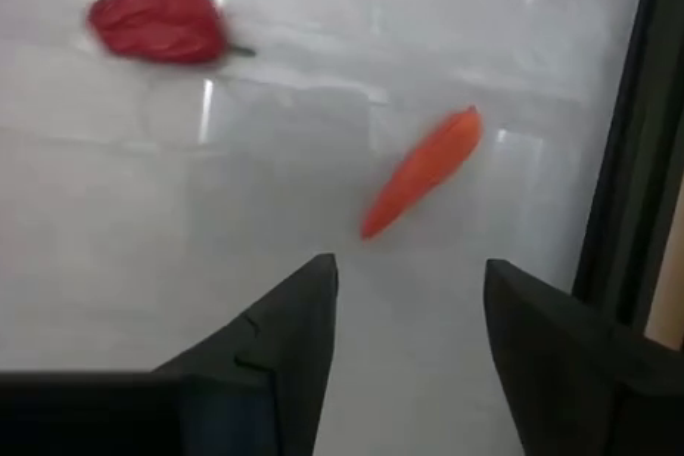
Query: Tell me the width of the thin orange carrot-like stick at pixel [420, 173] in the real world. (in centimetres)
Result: 1.5 centimetres
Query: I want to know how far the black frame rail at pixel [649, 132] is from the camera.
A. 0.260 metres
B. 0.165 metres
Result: B
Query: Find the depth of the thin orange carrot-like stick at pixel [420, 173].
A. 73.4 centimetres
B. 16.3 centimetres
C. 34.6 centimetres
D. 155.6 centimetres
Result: B
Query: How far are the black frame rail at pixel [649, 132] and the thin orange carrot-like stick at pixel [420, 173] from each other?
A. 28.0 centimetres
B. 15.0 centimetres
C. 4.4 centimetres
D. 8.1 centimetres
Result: D
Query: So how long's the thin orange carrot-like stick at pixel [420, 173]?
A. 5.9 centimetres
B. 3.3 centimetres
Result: A
